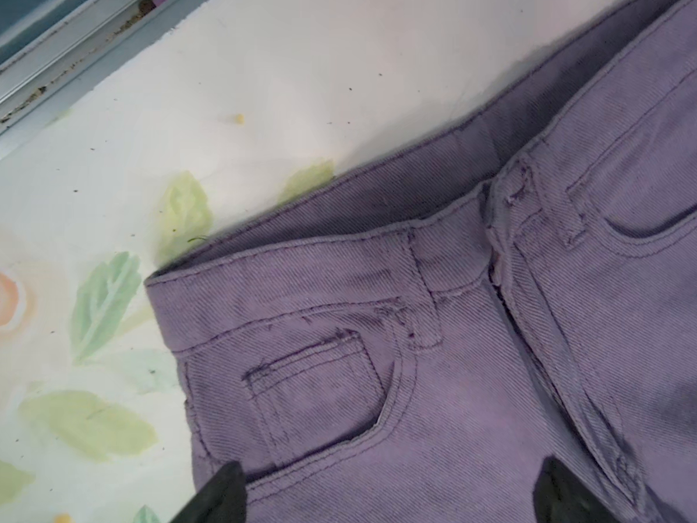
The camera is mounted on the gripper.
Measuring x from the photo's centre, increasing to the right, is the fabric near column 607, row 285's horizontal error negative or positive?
positive
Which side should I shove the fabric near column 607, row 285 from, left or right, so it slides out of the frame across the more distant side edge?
right
